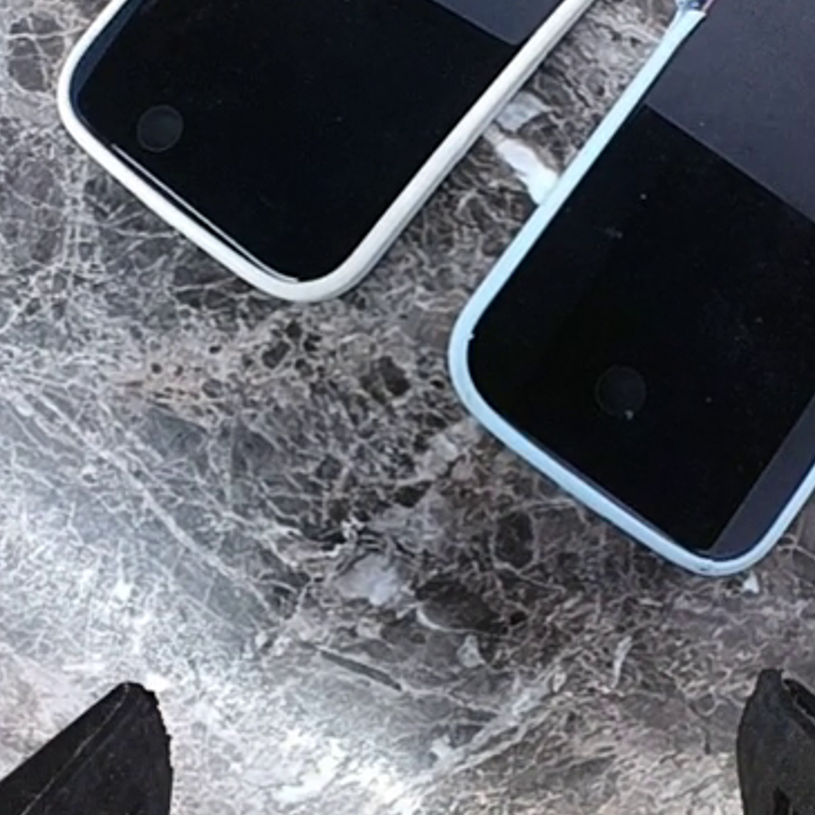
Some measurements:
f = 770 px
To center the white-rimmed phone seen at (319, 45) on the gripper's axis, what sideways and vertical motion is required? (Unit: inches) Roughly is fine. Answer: 1 in left; 3 in up
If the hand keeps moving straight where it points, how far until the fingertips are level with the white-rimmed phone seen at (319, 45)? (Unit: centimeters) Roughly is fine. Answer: approximately 8 cm
